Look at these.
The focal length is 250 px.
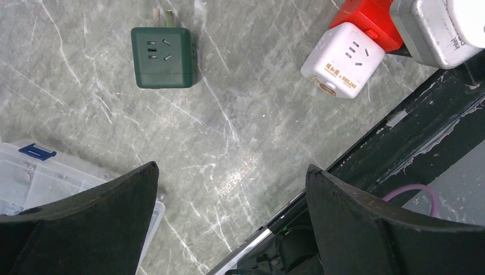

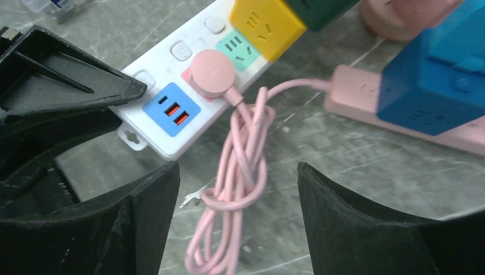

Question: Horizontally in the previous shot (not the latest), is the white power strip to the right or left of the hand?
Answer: right

